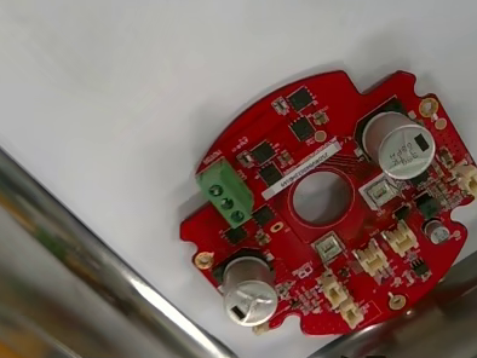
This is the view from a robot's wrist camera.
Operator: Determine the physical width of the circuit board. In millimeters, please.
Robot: 93 mm
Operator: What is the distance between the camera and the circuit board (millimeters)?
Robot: 150 mm
